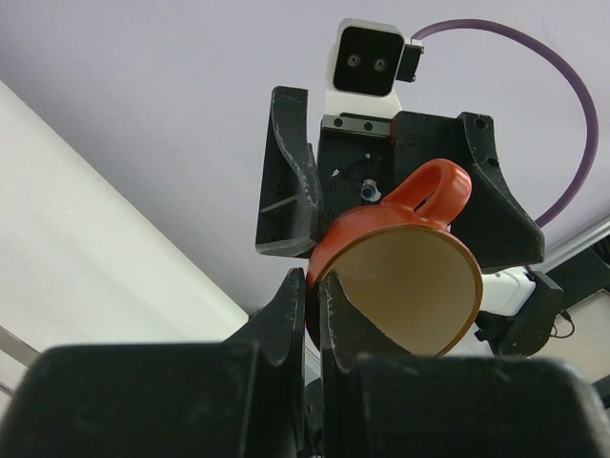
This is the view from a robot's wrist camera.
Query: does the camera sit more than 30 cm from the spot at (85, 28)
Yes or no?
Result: Yes.
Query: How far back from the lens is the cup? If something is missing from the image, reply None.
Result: About 13.7 cm.
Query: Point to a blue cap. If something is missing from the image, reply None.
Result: None
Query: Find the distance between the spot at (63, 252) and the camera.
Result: About 44.2 cm.
